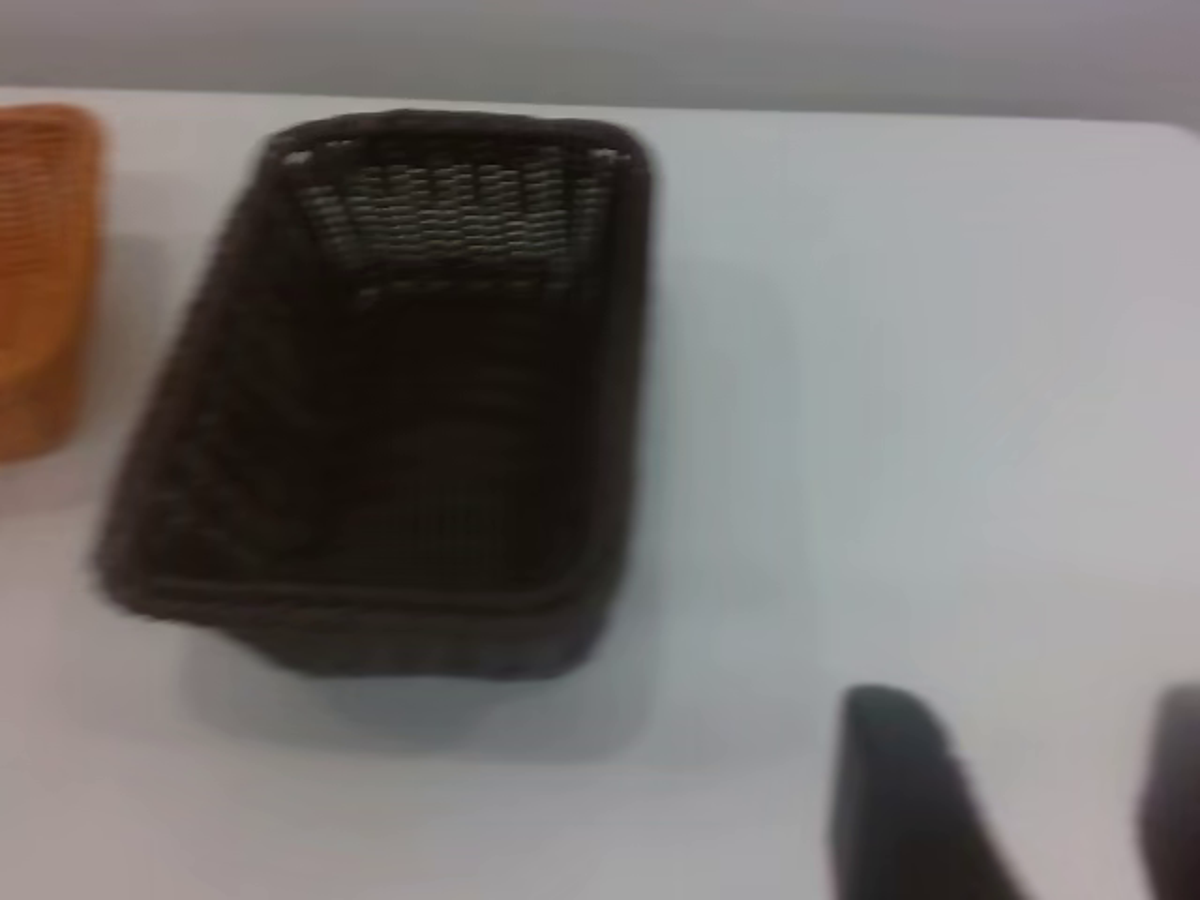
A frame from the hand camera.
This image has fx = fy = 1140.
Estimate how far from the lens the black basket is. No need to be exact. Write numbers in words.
Twenty-three inches
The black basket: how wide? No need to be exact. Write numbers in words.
Eight inches
